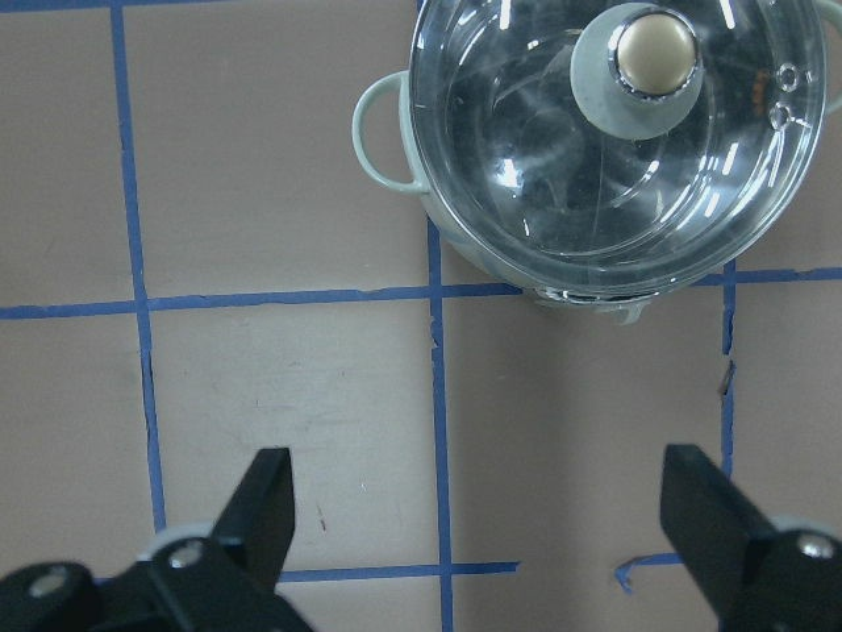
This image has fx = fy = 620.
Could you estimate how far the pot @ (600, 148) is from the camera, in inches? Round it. 17 inches
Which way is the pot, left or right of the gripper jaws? right
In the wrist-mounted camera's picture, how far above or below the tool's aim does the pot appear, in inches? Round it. up by 4 inches
